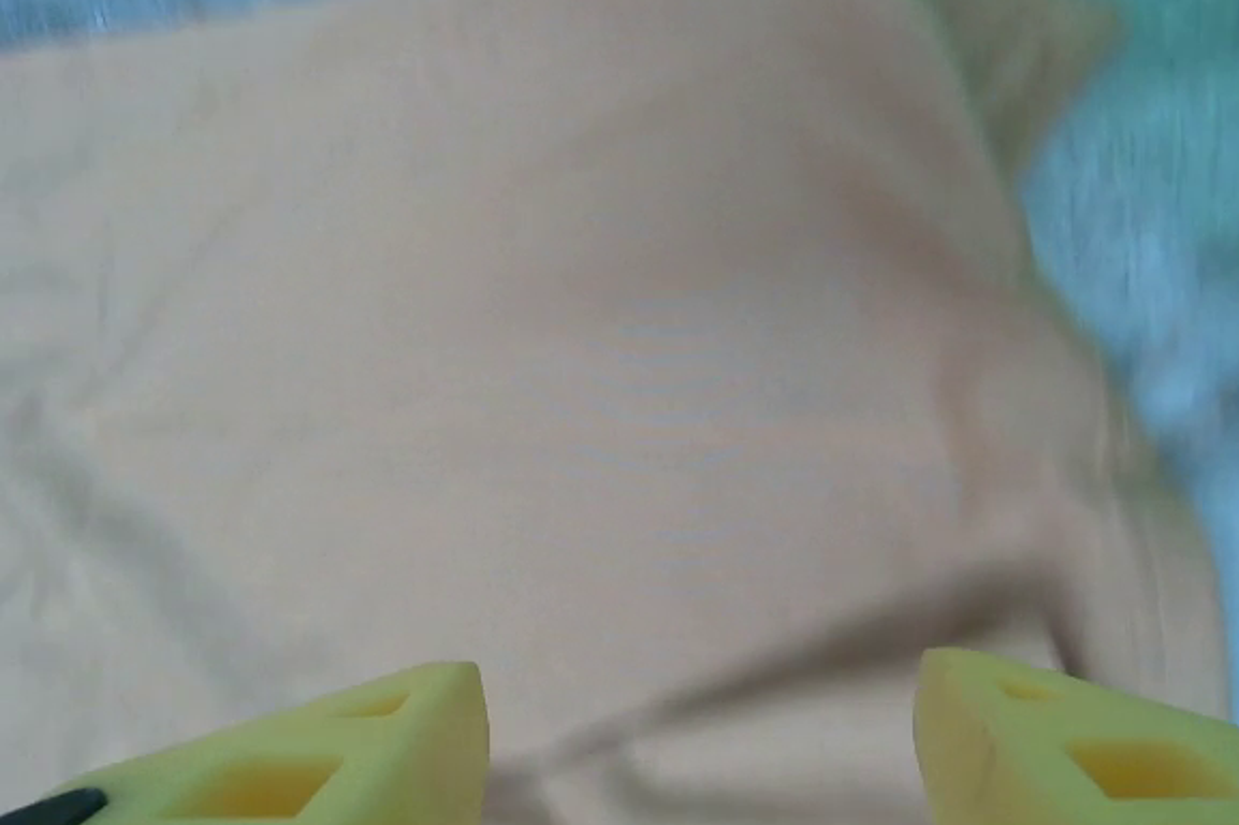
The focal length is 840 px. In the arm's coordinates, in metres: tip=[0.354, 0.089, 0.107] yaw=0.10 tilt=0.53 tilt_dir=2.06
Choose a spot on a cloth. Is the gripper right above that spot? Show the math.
Cloth: at (580, 327)
Where the gripper would land: (788, 554)
Offset right in the image ~ -0.046 m
Offset up in the image ~ 0.052 m
Image right, in the arm's axes = (cos(yaw), sin(yaw)) = (cos(0.10), sin(0.10)) = (0.995, 0.100)
Image up, in the arm's axes = (-sin(yaw), cos(yaw)) = (-0.100, 0.995)
Move = offset right * image right + offset up * image up = -0.046 * (0.995, 0.100) + 0.052 * (-0.100, 0.995) = (-0.051, 0.047) m
Goal = tip + move = (0.354, 0.089) + (-0.051, 0.047) = (0.303, 0.136) m
Distance to move = sqrt((-0.051)**2 + 0.047**2) = 0.069 m
Lined up (within 0.02 m)? 0.069 >= 0.02, so no
